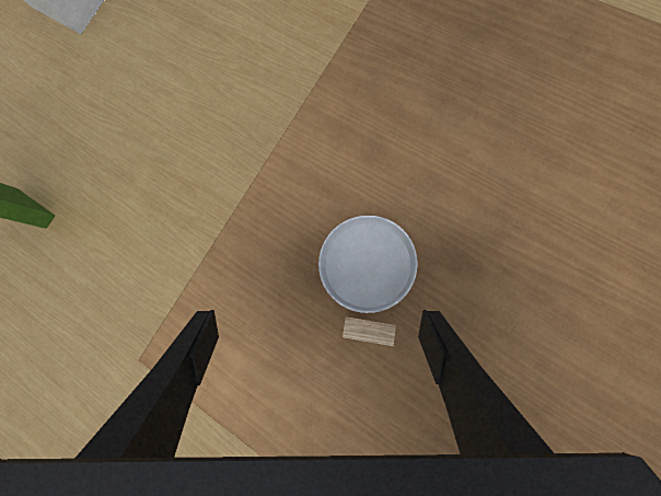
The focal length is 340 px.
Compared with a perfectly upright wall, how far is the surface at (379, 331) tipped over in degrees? 90°
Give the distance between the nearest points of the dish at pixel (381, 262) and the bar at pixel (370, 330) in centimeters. 1.1 cm
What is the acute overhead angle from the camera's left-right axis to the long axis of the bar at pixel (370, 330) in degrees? 9°
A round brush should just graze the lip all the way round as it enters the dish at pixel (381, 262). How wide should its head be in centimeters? 11.6 cm
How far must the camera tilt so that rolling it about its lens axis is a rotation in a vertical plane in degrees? 77°
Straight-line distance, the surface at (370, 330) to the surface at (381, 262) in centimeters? 8.6 cm
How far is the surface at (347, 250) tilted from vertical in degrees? 90°
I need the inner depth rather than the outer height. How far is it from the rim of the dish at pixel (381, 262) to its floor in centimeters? 1.7 cm
